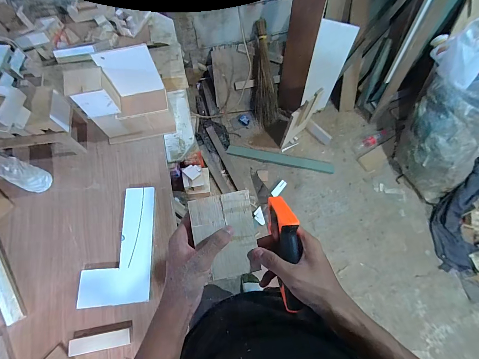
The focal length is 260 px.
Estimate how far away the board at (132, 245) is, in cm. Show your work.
Endpoints: (126, 188), (119, 305)
Actual size ≈ 30.5 cm
Size in pixels = √((126 − 119)² + (305 − 188)²) = 117 px
Depth = focal length × actual size ÷ size in pixels = 260 × 30.5 ÷ 117 = 67.8 cm
